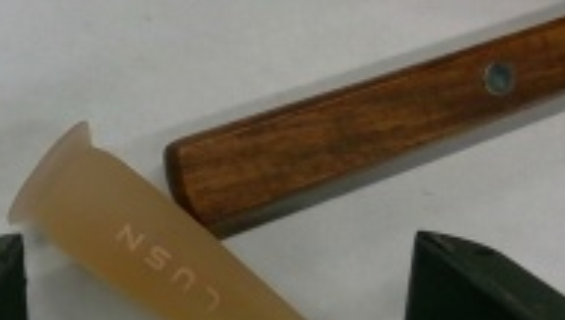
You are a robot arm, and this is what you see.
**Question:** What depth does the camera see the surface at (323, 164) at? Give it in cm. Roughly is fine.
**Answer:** Roughly 12 centimetres.

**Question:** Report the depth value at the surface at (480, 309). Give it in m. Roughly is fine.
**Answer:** Roughly 0.08 metres.

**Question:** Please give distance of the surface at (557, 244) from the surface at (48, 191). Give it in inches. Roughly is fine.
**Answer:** Roughly 4 inches.

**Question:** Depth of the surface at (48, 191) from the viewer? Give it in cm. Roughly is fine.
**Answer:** Roughly 10 centimetres.

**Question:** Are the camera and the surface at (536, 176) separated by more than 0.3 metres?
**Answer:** No.

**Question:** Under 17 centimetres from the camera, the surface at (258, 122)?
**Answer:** Yes.

